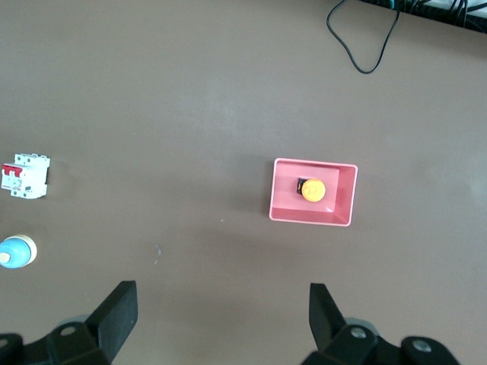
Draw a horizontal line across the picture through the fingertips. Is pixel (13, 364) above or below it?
Pixel (13, 364) appears below the fingertips in the picture.
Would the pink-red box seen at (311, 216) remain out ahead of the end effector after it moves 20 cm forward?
Yes.
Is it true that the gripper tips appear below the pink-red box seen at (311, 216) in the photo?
Yes.
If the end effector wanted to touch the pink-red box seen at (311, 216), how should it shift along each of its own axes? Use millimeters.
It's 139 mm right, 47 mm down and 386 mm forward.
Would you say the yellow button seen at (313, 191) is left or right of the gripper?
It's right for the yellow button seen at (313, 191).
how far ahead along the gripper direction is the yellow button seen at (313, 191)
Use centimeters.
Roughly 33.8 cm ahead of the tips.
